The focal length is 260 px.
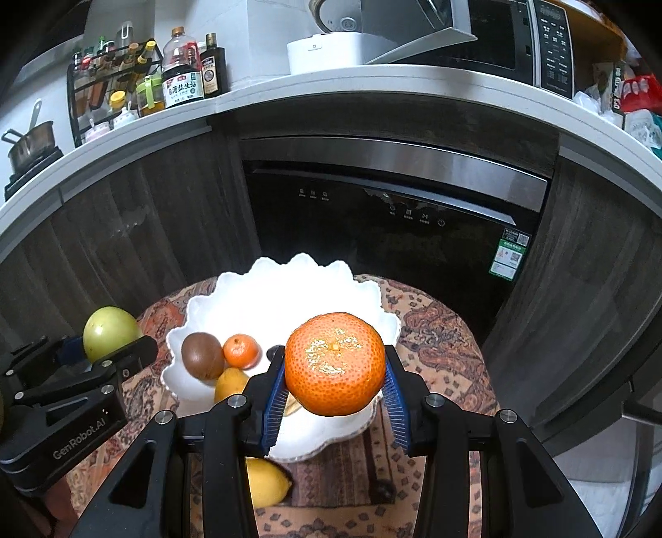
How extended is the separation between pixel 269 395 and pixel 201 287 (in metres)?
0.434

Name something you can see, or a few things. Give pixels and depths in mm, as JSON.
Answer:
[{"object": "small dark fruit", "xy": [385, 491], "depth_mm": 176}, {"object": "kiwi", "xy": [202, 356], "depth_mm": 260}, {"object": "lemon", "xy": [265, 482], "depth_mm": 173}, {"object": "bowl", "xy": [265, 298], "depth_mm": 370}, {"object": "small tangerine", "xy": [241, 352], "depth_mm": 291}, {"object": "patterned cloth", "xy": [435, 331], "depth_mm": 338}]

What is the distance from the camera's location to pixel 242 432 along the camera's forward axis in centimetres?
6.3

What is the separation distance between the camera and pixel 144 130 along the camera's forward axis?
1.004 feet

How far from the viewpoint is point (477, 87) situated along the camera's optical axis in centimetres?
19.3

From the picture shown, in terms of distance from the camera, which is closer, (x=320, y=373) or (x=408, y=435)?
(x=408, y=435)

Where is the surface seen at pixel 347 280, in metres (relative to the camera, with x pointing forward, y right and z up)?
(0.347, 0.018, 0.006)

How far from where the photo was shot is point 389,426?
0.813 feet

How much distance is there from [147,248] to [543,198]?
0.700 meters

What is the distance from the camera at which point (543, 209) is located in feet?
0.832

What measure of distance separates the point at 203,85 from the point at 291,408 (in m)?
0.788

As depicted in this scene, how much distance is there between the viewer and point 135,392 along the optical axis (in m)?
0.269

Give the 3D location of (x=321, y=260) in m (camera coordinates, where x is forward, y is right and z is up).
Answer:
(0.574, -0.028, 0.054)

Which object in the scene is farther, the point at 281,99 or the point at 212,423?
the point at 281,99

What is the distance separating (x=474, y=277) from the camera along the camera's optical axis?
1.261 ft

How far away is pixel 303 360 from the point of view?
0.307ft

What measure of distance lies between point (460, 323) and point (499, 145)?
0.262 m

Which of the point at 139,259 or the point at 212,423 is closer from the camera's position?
the point at 212,423
